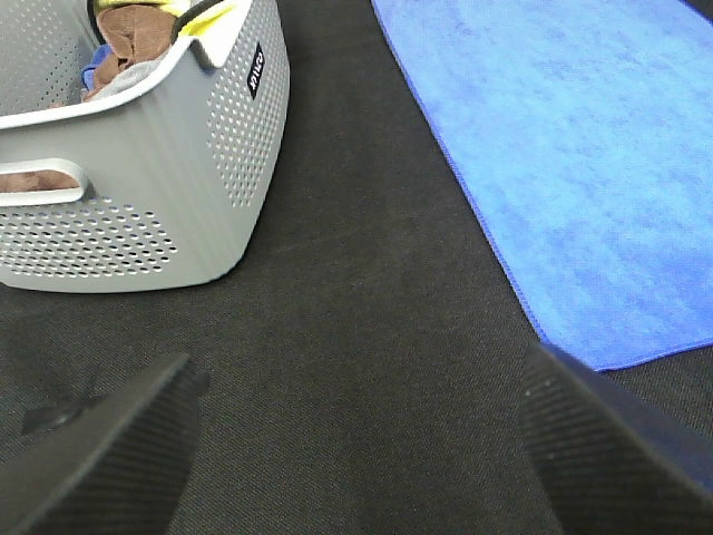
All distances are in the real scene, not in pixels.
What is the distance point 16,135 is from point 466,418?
0.318 meters

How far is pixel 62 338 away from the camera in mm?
434

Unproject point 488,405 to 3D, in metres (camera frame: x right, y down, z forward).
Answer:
(0.087, 0.105, 0.360)

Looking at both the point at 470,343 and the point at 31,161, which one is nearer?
the point at 31,161

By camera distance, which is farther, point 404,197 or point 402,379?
point 404,197

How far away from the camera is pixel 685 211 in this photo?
440 mm

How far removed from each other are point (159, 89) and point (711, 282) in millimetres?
392

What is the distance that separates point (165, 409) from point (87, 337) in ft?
1.232

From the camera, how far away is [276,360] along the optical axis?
1.306 ft

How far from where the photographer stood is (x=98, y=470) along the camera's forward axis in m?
0.077

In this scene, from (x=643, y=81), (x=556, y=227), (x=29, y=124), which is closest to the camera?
(x=29, y=124)

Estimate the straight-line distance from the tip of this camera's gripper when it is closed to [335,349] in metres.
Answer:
0.281

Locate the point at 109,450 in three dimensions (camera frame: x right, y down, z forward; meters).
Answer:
(-0.036, 0.030, 0.081)

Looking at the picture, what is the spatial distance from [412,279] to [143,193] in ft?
0.673

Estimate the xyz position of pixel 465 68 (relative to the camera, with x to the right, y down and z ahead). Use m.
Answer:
(0.119, -0.188, 0.596)

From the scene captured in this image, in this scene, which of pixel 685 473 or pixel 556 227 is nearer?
pixel 685 473

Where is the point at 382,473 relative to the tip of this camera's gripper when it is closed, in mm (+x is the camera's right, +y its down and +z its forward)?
(17, 110, 219)

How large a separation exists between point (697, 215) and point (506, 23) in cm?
32.3

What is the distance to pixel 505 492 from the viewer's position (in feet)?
1.069

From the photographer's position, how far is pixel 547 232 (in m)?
0.443

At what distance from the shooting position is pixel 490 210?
0.465 m

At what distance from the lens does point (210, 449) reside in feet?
1.187

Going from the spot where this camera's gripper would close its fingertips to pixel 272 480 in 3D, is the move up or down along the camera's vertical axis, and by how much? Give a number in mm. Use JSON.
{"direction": "down", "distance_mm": 116}

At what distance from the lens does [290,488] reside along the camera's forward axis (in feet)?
1.117

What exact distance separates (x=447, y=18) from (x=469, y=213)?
1.035 ft

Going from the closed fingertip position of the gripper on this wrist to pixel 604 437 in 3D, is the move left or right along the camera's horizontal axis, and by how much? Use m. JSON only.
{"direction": "right", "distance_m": 0.039}

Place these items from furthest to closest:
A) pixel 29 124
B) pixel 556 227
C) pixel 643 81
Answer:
1. pixel 643 81
2. pixel 556 227
3. pixel 29 124
